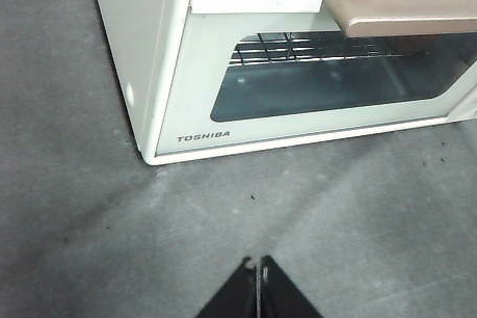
Range to the beige bar handle @ <423, 12>? [inches] Digits only. 10.5
Relative to my gripper, is the beige bar handle @ <423, 12> on the left or the right? right
Which vertical way does the arm shift, in its camera's picture, to aim straight at the beige bar handle @ <423, 12>? up
